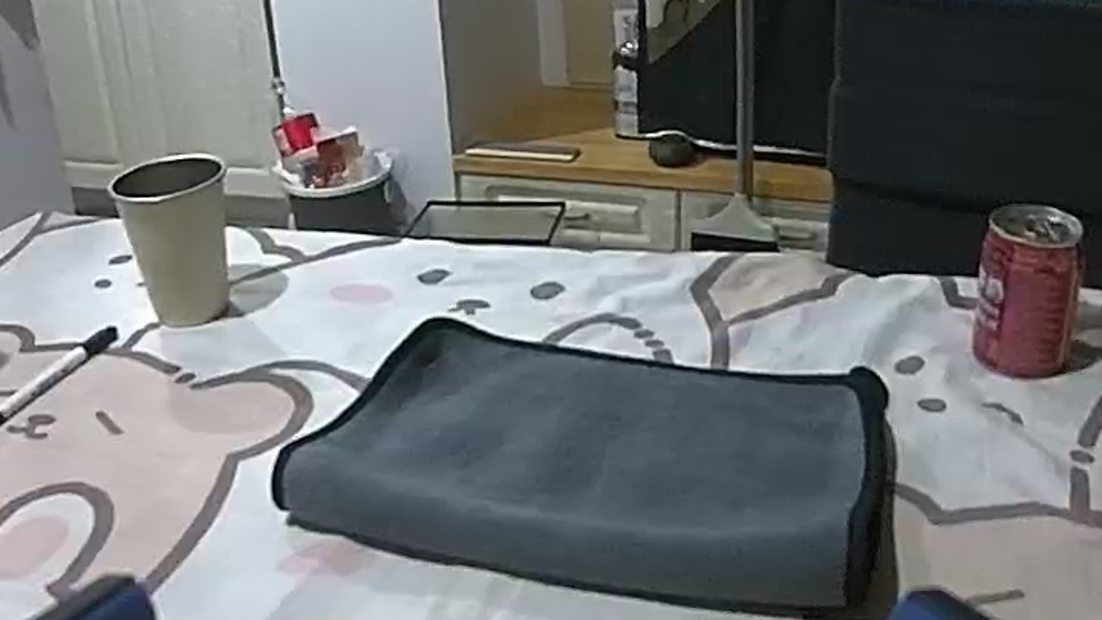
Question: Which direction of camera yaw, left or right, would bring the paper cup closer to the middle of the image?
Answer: Left.

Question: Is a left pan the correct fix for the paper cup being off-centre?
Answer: Yes.

